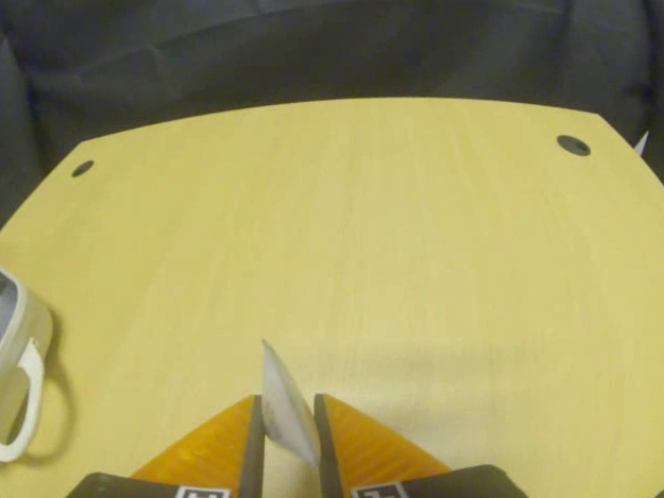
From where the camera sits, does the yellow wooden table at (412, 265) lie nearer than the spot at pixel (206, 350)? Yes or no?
No

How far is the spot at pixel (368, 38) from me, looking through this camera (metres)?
About 0.549 m

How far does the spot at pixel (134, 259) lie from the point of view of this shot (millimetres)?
About 330 mm

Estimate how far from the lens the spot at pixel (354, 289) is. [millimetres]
About 279 mm

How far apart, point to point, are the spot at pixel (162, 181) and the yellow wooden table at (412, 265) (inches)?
About 14.4 in

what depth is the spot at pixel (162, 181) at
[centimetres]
About 43.4 cm

